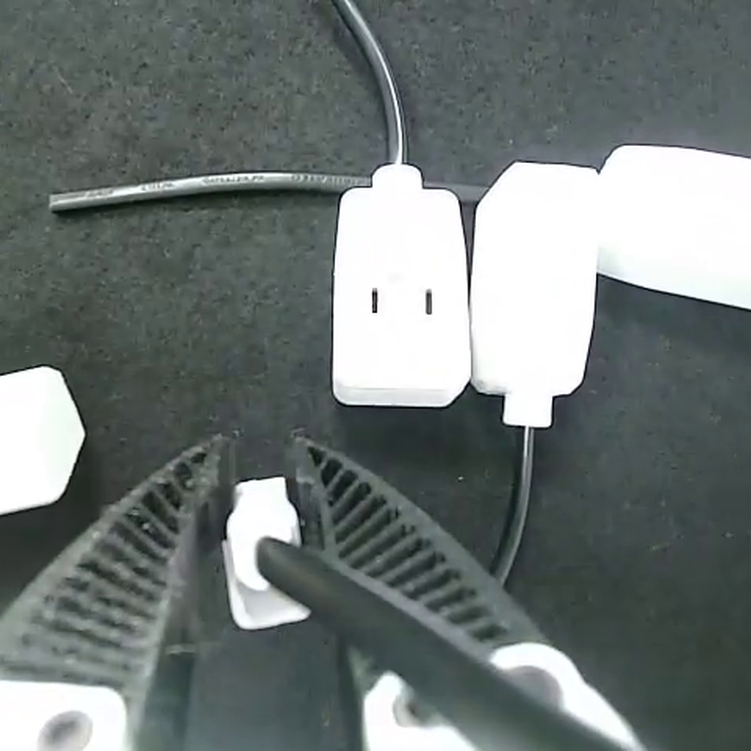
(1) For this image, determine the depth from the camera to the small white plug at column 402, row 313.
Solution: 15.4 cm
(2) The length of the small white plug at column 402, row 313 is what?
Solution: 5.8 cm
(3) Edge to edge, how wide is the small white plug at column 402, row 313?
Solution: 2.9 cm
